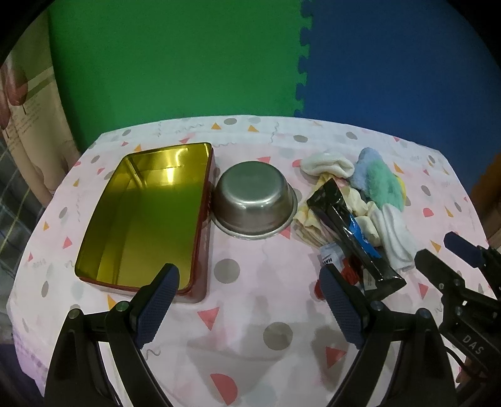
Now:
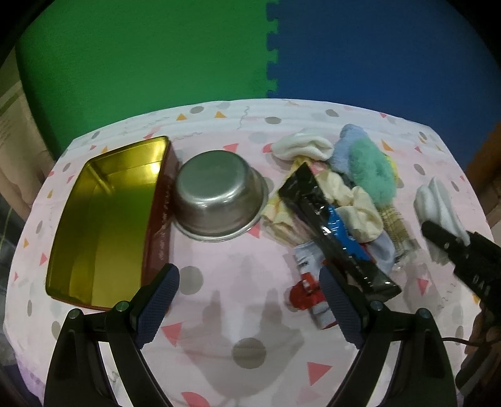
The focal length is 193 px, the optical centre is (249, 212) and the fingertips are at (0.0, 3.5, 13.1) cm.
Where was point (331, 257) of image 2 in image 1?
[350, 255]
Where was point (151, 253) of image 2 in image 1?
[199, 244]
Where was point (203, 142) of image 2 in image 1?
[238, 152]
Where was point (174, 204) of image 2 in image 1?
[214, 204]
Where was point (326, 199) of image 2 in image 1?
[347, 209]
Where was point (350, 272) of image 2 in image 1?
[366, 266]
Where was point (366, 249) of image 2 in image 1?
[378, 251]
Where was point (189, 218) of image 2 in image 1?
[229, 216]
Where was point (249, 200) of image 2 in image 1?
[282, 207]
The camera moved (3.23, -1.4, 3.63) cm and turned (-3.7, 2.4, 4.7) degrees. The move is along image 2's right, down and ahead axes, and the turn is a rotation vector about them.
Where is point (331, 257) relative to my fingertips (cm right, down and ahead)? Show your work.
In image 1: (350, 255)
Lens distortion: large, but it mostly cancels out here
Corrected for the turn = (350, 255) rotated by (3.7, -2.4, -4.7) degrees = (341, 234)
Parallax in y = 234 - 257 = -23 px
Pixels from centre = 234 - 212 = 22 px
Depth = (focal length * move down - pixels from centre * move ahead) / parallax = (193 * (-1.4) - 22 * 3.63) / (-23) = (-270.2 - 79.86) / (-23) = -350.06 / (-23) = 15.2 cm
Right of the camera ~ 7.0 cm
Down from the camera ~ 3.9 cm
From the fingertips = (right, down, depth) - fingertips = (7.0, 3.9, 15.2) - (0.0, 3.5, 13.1) = (7.0, 0.4, 2.1) cm
Would the fingertips close on that exact spot? no
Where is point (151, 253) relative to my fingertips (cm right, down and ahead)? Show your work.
In image 1: (199, 244)
Lens distortion: too large to triangulate
Depth ~ 16.0 cm
Right of the camera ~ -9.1 cm
Down from the camera ~ 3.8 cm
From the fingertips = (right, down, depth) - fingertips = (-9.1, 3.8, 16.0) - (0.0, 3.5, 13.1) = (-9.1, 0.3, 2.9) cm
Would the fingertips close on that exact spot? no
